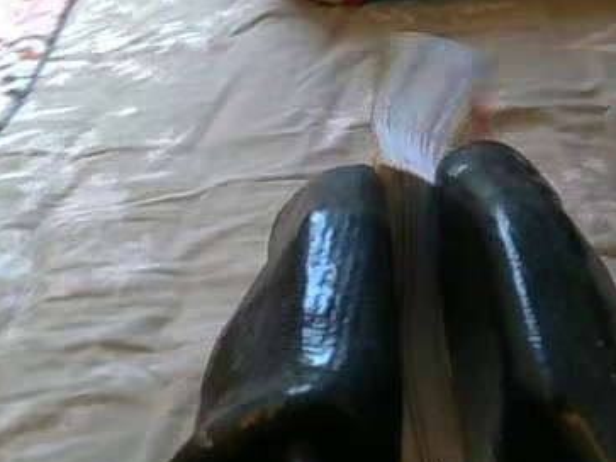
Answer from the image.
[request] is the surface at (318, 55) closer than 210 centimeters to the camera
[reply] Yes.
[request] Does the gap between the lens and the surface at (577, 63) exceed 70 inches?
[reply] No.
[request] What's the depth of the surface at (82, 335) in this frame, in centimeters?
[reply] The camera is 58.5 centimeters from the surface at (82, 335).
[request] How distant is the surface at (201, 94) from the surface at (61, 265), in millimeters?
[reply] Roughly 286 millimeters.
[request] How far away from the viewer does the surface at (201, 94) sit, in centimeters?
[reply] Somewhere near 83.6 centimeters.
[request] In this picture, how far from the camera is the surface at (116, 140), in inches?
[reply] Maybe 31.1 inches.
